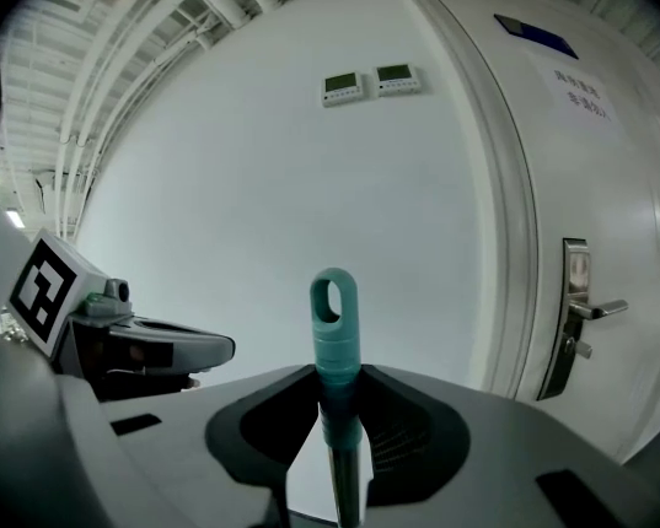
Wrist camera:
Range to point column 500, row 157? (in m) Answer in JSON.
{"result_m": 0.207}

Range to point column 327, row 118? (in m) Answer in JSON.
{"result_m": 0.330}

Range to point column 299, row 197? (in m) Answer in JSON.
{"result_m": 0.353}

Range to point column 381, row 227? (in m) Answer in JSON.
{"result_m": 0.305}

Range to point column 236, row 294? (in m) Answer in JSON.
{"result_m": 0.413}

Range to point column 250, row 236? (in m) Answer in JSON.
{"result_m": 0.395}

